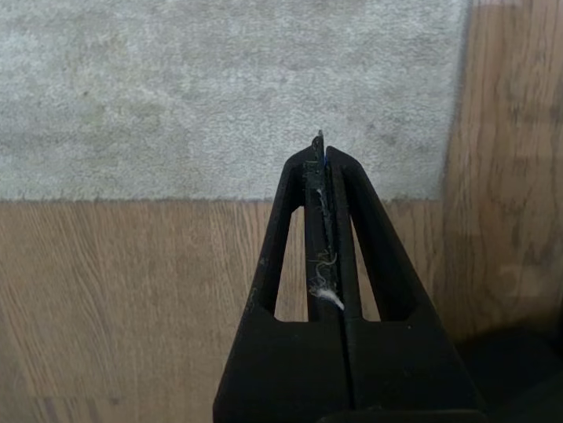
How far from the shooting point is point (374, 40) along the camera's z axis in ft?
1.44

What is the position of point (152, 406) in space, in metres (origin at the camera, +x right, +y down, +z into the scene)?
(-0.165, 0.248, 0.656)

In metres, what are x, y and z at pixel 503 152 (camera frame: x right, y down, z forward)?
(0.215, -0.057, 0.494)

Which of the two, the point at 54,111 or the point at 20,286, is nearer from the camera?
the point at 54,111

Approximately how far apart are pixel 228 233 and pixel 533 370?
1.062ft

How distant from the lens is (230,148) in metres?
0.49

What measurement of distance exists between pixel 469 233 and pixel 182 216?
30.0 centimetres

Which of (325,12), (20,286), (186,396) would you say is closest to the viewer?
(325,12)

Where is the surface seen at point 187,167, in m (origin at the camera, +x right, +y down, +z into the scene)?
(-0.092, -0.042, 0.496)

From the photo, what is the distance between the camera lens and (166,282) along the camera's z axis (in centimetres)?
57.0

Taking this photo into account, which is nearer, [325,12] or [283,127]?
[325,12]

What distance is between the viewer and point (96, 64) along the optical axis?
1.487 feet

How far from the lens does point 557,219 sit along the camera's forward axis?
0.53 metres

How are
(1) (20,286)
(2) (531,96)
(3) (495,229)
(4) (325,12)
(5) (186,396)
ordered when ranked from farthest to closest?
(5) (186,396), (1) (20,286), (3) (495,229), (2) (531,96), (4) (325,12)

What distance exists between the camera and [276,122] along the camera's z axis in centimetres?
47.4

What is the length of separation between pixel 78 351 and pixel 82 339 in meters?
0.02

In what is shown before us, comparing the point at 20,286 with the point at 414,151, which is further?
the point at 20,286

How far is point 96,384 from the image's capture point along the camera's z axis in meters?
0.64

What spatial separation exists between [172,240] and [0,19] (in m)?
0.26

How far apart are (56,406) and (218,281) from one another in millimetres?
297

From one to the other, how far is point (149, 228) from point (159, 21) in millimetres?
212

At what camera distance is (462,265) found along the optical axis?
553mm

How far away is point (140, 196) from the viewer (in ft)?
1.68
